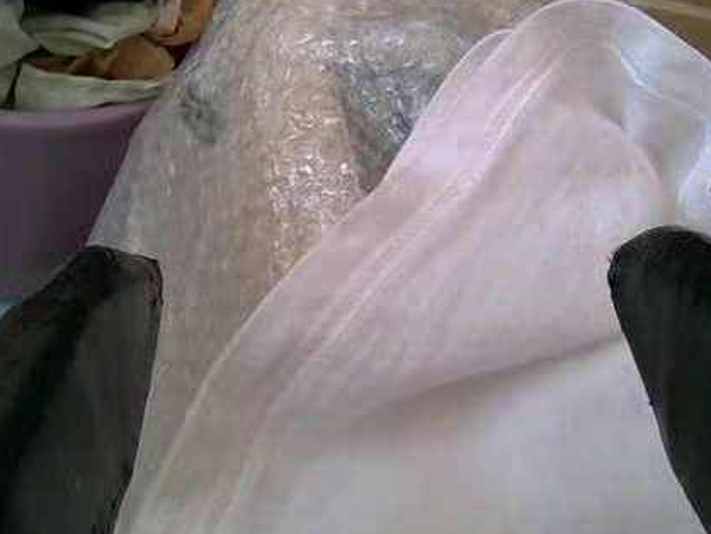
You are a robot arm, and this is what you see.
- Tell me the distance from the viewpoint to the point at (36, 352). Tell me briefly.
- Maybe 69 mm.
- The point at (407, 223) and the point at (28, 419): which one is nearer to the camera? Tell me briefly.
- The closer one is the point at (28, 419).
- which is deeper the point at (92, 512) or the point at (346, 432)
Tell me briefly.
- Farther: the point at (346, 432)
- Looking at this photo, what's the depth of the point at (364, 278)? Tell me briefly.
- 141 mm, roughly.
